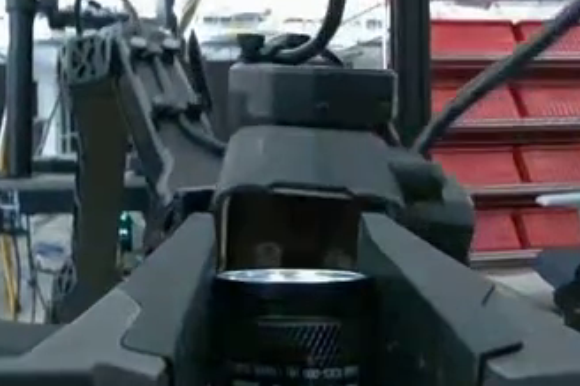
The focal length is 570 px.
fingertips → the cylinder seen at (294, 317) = 0.025 metres.
